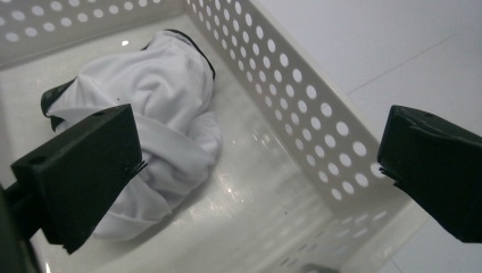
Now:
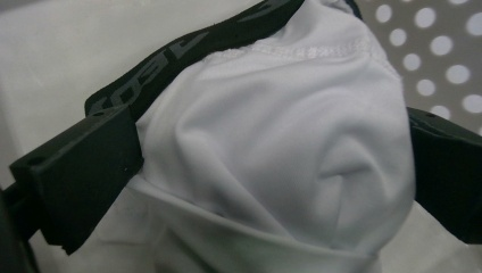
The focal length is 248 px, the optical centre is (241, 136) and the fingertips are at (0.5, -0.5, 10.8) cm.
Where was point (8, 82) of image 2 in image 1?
[9, 99]
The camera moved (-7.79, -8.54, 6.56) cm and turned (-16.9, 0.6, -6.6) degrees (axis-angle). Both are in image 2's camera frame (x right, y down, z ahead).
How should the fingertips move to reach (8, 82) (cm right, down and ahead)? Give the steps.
Match in image 1: (9, 99)
Lens distortion: small
With the camera's turn undone = (9, 99) rotated by (16.9, -0.6, 6.6) degrees = (-12, -14)
Shift in y = -14 - 82 = -96 px
Pixels from centre = -14 - 136 = -150 px
Depth = (focal length · move down - pixels from centre · move ahead) / shift = (248 · (-8.54) - (-150) · 6.56) / (-96) = (-2117.92 - (-984)) / (-96) = -1133.92 / (-96) = 11.8 cm
Right of the camera = (x - centre x) · depth / focal length = (8 - 241) · 11.8 / 248 = -11.1 cm
Down from the camera = (y - centre y) · depth / focal length = (82 - 136) · 11.8 / 248 = -2.6 cm
Offset = (right, down, depth) - fingertips = (-11.1, -2.6, 11.8) - (0.5, -0.5, 10.8) = (-11.6, -2.1, 1.0) cm
Between the fingers? no
